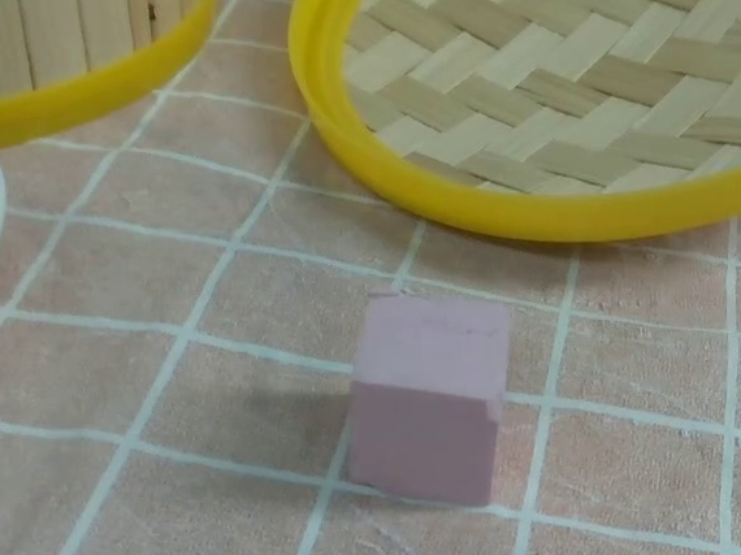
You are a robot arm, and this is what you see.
**Measured side to side, is the pink cube larger than 0.9 in? Reply YES or NO.**
YES

**Actual length of the pink cube, please. Give it in inches. A rough figure will do.**
roughly 2 in

